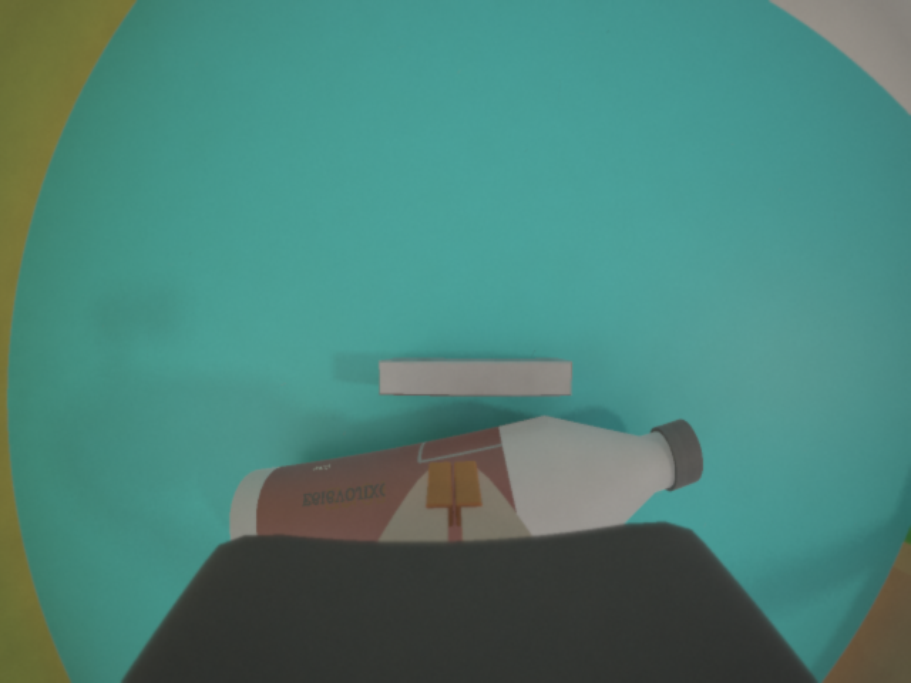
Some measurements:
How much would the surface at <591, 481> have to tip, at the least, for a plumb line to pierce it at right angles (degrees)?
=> 35 deg
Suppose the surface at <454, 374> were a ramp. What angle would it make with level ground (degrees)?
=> 0 deg
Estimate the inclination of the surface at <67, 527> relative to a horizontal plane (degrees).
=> 0 deg
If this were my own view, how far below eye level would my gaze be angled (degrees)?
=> 86 deg
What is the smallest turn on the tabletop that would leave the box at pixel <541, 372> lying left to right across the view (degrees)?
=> 0 deg
